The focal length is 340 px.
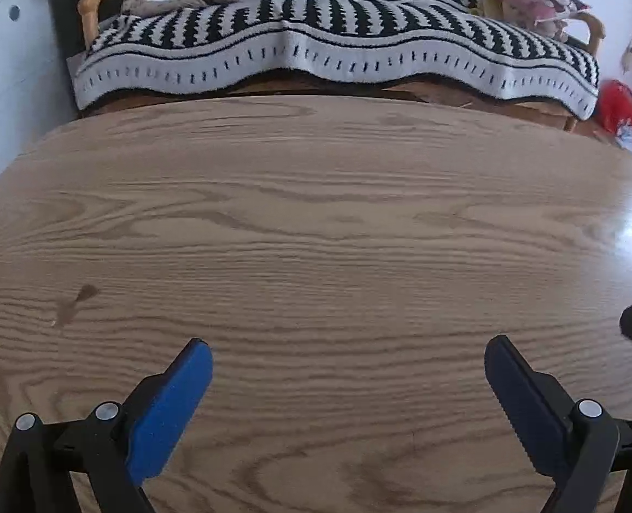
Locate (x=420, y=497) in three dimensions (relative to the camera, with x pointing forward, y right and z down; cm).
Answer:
(11.8, 4.4, 11.0)

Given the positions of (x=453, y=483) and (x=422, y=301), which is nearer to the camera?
(x=453, y=483)

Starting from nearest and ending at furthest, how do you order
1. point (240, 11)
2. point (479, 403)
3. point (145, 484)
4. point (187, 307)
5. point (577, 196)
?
point (145, 484) → point (479, 403) → point (187, 307) → point (577, 196) → point (240, 11)

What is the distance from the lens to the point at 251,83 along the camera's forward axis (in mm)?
761

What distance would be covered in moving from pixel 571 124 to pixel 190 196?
1320 mm

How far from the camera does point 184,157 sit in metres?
0.286

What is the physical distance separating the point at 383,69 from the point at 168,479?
0.887 meters

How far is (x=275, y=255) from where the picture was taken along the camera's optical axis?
8.29 inches

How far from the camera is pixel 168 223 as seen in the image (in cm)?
23.0

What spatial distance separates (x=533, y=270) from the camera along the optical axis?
7.89 inches

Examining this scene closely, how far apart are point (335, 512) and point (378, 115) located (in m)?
0.348

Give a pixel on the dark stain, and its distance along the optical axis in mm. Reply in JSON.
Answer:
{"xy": [71, 306], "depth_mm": 181}

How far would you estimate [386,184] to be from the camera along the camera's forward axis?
10.11 inches

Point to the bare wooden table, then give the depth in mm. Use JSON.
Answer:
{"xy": [344, 230], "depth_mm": 225}

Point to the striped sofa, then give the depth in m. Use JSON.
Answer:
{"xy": [333, 28], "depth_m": 0.682}

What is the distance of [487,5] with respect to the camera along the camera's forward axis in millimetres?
928

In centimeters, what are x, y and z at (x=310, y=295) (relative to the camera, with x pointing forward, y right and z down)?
(19.1, -0.3, 2.2)

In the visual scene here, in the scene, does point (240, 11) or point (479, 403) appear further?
point (240, 11)

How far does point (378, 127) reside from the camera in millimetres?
318

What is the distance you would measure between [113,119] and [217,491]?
1.399 ft
